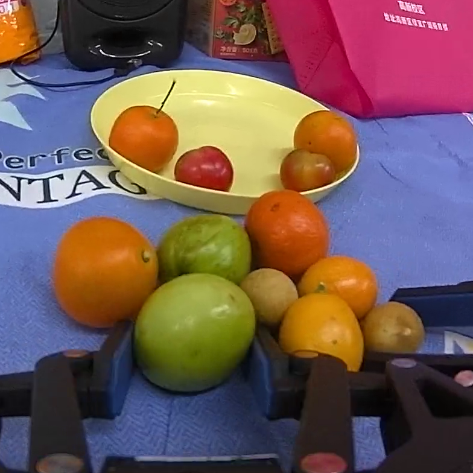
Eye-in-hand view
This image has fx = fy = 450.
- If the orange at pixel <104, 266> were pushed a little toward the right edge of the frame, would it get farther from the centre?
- no
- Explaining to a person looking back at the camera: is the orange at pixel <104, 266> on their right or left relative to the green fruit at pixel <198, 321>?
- right
